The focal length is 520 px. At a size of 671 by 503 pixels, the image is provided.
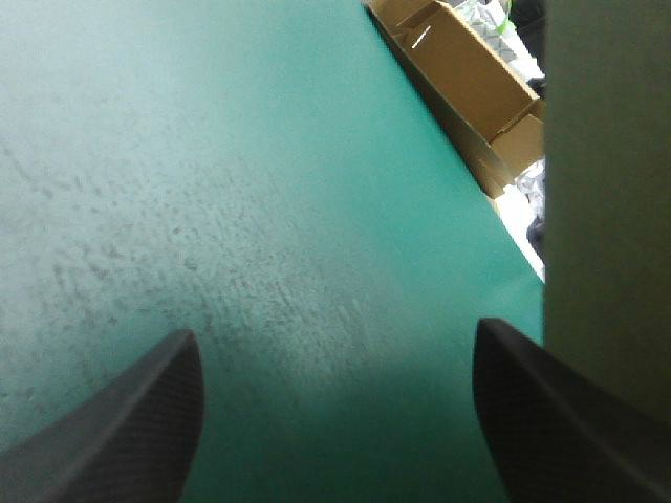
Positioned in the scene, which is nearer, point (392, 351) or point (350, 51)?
point (392, 351)

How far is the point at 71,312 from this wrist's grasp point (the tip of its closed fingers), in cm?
19.7

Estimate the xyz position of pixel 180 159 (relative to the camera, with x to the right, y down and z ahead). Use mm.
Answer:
(-110, -48, 379)

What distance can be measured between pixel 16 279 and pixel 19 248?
1.7 centimetres

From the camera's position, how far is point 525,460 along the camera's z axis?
9.3 centimetres

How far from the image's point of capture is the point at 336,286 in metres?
0.433

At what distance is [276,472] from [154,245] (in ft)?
0.501

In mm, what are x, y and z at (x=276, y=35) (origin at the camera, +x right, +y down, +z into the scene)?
(-64, -221, 603)

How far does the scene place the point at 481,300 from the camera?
0.626 meters

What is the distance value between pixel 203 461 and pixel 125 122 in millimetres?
225

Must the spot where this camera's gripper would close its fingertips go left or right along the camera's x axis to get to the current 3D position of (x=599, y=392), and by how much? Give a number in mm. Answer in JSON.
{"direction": "right", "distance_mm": 41}

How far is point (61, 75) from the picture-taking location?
0.339 meters

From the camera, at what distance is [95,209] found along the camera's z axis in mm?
306

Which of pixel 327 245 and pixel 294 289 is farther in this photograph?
pixel 327 245

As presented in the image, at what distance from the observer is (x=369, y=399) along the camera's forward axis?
1.276 feet

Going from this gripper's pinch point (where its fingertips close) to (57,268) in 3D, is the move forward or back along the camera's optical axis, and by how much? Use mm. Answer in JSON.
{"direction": "forward", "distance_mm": 151}

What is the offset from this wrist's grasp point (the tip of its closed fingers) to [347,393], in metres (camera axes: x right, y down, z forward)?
(0.010, 0.090, 0.257)

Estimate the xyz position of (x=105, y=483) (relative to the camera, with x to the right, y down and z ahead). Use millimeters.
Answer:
(-32, 36, 73)

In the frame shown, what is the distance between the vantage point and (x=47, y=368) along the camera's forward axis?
244 millimetres

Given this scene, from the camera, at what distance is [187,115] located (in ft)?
1.343

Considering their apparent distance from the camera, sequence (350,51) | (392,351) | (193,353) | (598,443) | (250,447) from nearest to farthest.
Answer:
(598,443), (193,353), (250,447), (392,351), (350,51)

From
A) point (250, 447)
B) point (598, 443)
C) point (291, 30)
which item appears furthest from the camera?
point (291, 30)

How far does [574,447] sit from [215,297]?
0.929ft

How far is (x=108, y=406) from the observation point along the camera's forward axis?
0.281ft

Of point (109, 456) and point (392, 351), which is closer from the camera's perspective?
point (109, 456)

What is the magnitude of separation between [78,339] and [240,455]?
0.108 m

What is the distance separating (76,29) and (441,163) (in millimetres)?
544
